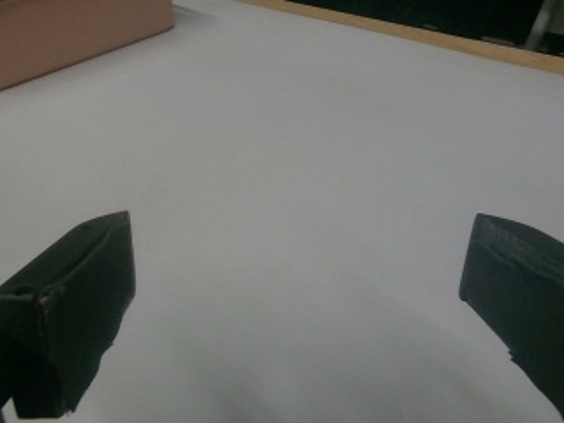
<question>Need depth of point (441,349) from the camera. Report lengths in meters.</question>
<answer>0.172 m</answer>
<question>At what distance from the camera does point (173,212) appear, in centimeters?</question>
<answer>23.3 cm</answer>
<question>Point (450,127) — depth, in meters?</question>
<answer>0.299 m</answer>
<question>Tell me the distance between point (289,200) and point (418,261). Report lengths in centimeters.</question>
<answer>8.3 cm</answer>
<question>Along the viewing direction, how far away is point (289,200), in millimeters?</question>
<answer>242 mm</answer>
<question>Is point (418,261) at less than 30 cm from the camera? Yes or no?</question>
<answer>Yes</answer>
